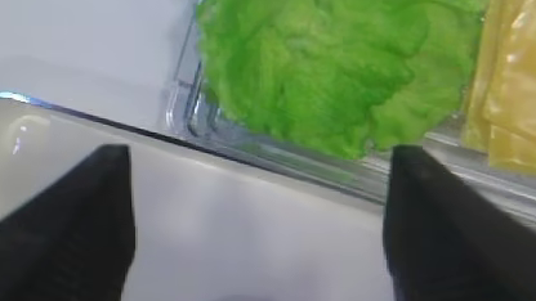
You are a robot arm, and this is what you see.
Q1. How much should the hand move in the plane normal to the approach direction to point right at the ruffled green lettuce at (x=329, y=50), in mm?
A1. 29 mm right, 20 mm down

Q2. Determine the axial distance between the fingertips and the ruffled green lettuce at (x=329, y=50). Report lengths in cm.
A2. 13.2 cm

